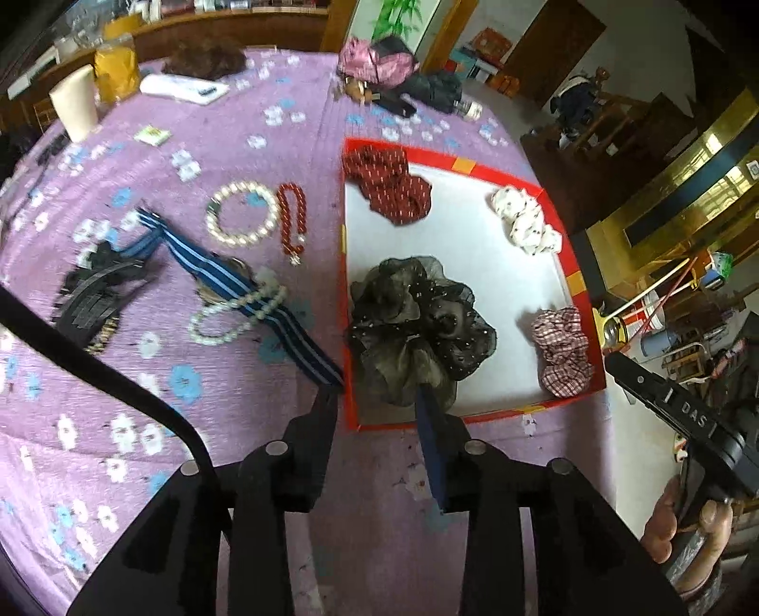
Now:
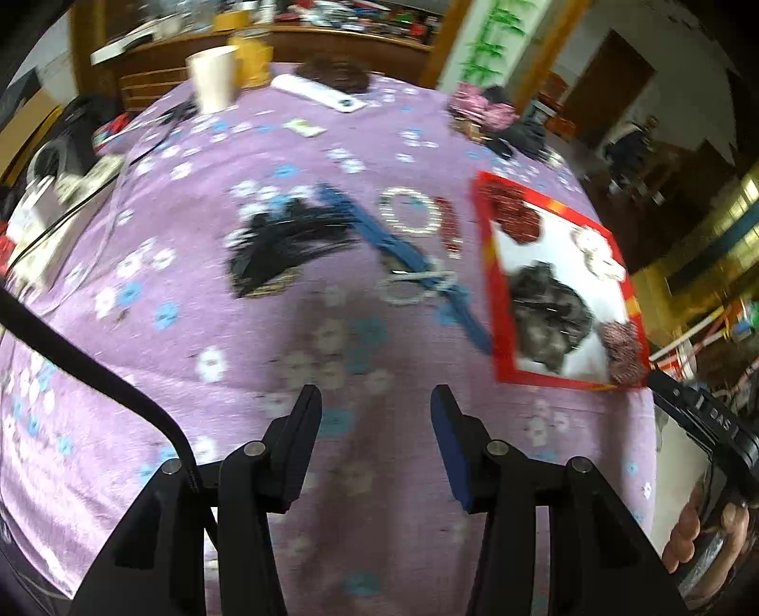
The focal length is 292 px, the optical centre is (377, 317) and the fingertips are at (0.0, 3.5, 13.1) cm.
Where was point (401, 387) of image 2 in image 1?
[218, 449]
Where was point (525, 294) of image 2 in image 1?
[372, 312]
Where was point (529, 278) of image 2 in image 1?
[372, 287]
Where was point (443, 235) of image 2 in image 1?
[283, 236]
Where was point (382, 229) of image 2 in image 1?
[203, 246]
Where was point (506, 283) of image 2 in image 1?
[348, 295]
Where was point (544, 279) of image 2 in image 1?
[399, 284]
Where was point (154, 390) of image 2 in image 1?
[39, 458]
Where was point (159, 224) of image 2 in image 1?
[24, 288]
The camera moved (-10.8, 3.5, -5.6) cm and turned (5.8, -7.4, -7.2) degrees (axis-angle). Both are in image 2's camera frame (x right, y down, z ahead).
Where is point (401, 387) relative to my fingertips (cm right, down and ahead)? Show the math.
Same point in image 1: (218, 449)
Lens distortion: too large to triangulate
Depth by eye ≈ 21.2 cm
Right of the camera = (x − centre x) × depth / focal length = (401 − 377) × 21.2 / 292 = 1.7 cm
Down from the camera = (y − centre y) × depth / focal length = (387 − 317) × 21.2 / 292 = 5.1 cm
Offset = (right, down, depth) − fingertips = (1.7, 5.1, 21.2) − (0.0, 3.5, 13.1) = (1.7, 1.6, 8.1) cm
Would the fingertips close on that exact spot? no
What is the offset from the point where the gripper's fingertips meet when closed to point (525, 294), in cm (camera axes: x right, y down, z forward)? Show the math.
Same point in image 1: (372, 312)
Lens distortion: too large to triangulate
Depth by eye ≈ 22.5 cm
Right of the camera ≈ 12.6 cm
Down from the camera ≈ -1.9 cm
Offset = (right, down, depth) − fingertips = (12.6, -1.9, 22.5) − (0.0, 3.5, 13.1) = (12.6, -5.4, 9.4) cm
Would the fingertips close on that exact spot? no
